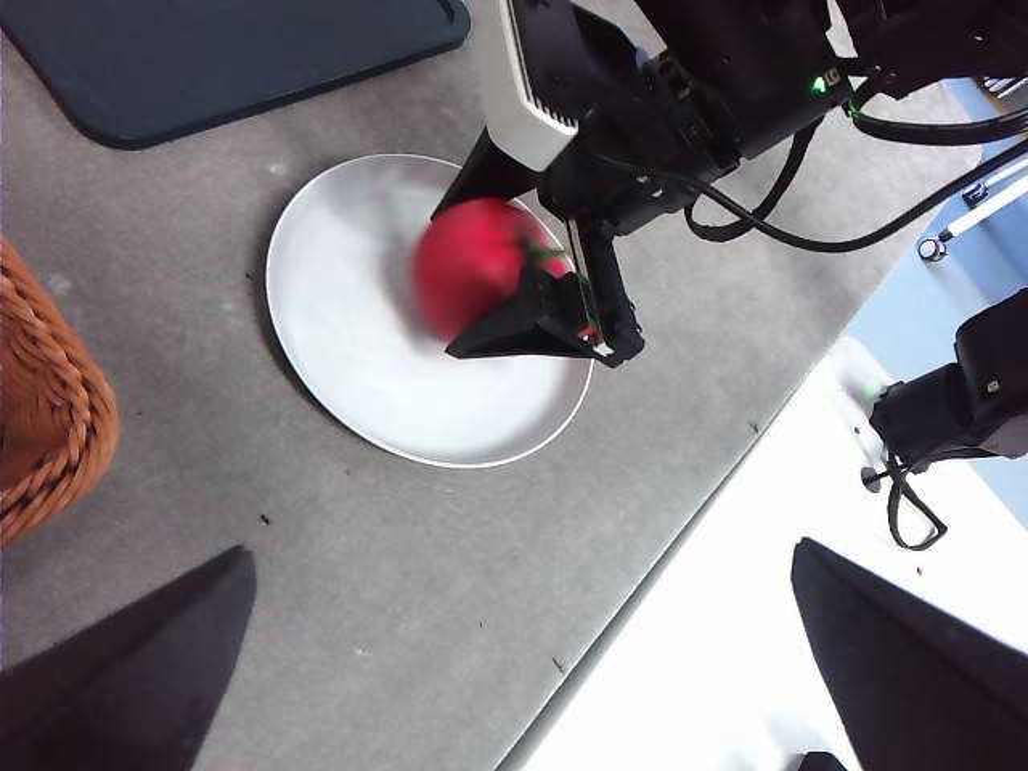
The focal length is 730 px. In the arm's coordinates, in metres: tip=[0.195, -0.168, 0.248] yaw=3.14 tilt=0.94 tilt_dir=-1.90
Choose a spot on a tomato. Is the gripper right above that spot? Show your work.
Tomato: pixel (468, 265)
Spot straight below the gripper: (307, 704)
Error right in the picture ≈ 0.036 m
Error up in the picture ≈ 0.184 m
Picture right, in the arm's axes = (cos(yaw), sin(yaw)) = (cos(3.14), sin(3.14)) = (-1.000, 0.002)
Picture up, in the arm's axes = (-sin(yaw), cos(yaw)) = (-0.002, -1.000)
Move = error right × picture right + error up × picture up = 0.036 × (-1.000, 0.002) + 0.184 × (-0.002, -1.000) = (-0.036, -0.184) m
New position = tip + move = (0.195, -0.168) + (-0.036, -0.184) = (0.159, -0.352) m
Distance to move = √((-0.036)² + (-0.184)²) = 0.187 m
Lined up (within 0.02 m)? 0.187 ≥ 0.02, so no
